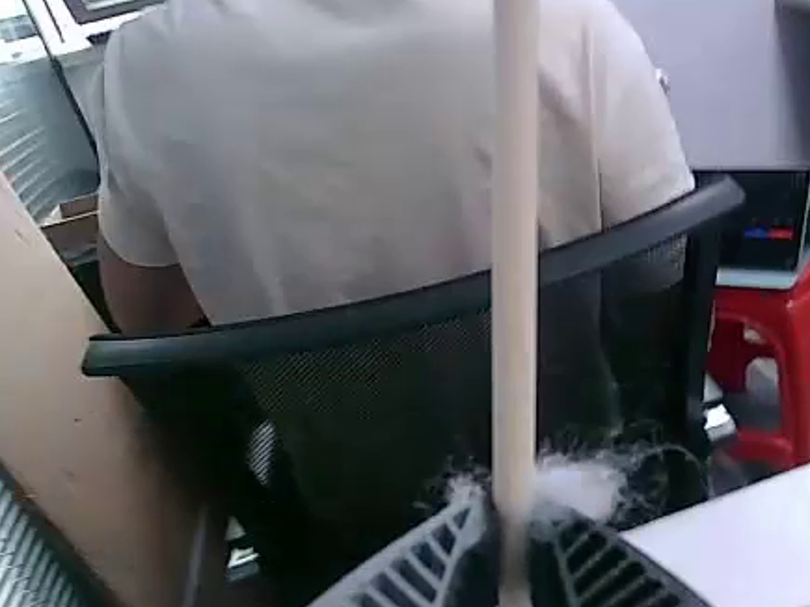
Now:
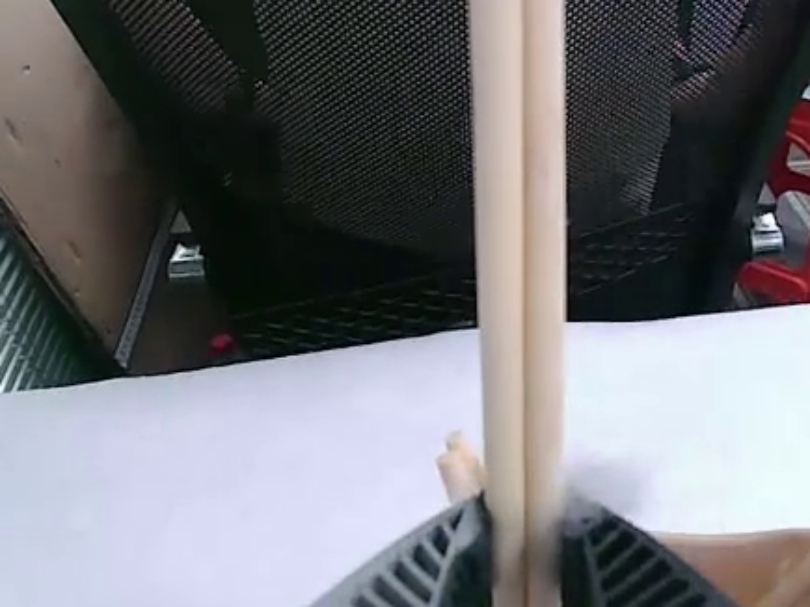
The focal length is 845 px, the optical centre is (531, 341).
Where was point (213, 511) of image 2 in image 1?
out of view
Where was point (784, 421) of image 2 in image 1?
[731, 577]
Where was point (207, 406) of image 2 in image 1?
out of view
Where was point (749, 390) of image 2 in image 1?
[700, 559]
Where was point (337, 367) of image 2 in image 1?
out of view
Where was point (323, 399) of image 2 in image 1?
out of view
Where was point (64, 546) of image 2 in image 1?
out of view
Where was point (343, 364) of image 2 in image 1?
out of view
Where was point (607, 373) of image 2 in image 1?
hidden
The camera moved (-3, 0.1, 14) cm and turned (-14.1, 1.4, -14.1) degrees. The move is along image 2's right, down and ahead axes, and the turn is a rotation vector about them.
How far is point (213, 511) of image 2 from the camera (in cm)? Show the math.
Match in image 1: out of view, so can't triangulate
Estimated depth ≈ 33.4 cm
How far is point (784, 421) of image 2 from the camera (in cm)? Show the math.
Match in image 1: (731, 577)
Lens distortion: small
With the camera's turn undone = (731, 577) rotated by (14.1, -1.4, 14.1) degrees = (666, 401)
Parallax in x = 666 − 784 = -118 px
Pixels from centre = 666 − 531 = 135 px
Depth = (focal length × move right − pixels from centre × move ahead) ÷ parallax = (845 × (-3) − 135 × 14) ÷ (-118) = (-2535 − 1890) ÷ (-118) = -4425 ÷ (-118) = 37.5 cm
